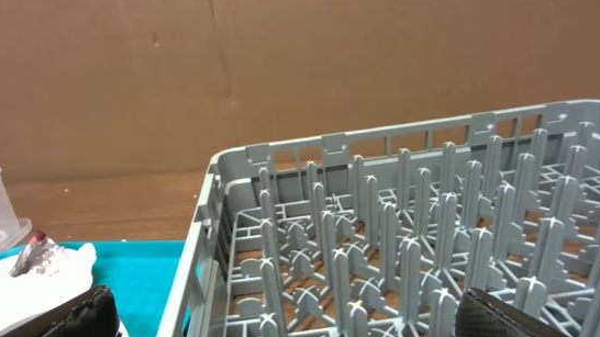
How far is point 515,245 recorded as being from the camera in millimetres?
357

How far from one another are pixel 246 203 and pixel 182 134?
0.241 m

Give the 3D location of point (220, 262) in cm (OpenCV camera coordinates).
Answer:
(-7.8, 9.2, 34.3)

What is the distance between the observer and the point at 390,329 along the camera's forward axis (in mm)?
259

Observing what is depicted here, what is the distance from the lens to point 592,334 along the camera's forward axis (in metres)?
0.235

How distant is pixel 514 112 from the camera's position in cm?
44.6

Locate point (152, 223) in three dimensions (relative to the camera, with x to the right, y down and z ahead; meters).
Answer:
(-0.211, 0.078, 0.497)

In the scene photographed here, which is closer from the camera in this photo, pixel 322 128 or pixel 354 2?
pixel 354 2

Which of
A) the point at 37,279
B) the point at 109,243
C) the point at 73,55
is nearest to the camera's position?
the point at 37,279

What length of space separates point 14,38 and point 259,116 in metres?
0.420

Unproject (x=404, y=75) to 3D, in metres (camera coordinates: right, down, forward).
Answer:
(0.162, -0.145, 0.563)

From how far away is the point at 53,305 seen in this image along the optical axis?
351mm

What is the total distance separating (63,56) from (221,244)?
1.489 ft

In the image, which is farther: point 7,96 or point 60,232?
point 7,96

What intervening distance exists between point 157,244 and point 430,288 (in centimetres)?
30.1

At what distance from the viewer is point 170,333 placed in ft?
0.627

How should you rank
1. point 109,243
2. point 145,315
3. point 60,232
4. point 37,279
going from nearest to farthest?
point 145,315 → point 37,279 → point 109,243 → point 60,232

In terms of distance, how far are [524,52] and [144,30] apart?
22.79 inches

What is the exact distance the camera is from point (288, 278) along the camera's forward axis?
342mm

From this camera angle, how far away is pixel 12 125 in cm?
62.7

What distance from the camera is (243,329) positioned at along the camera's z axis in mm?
295

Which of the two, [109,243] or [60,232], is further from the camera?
[60,232]
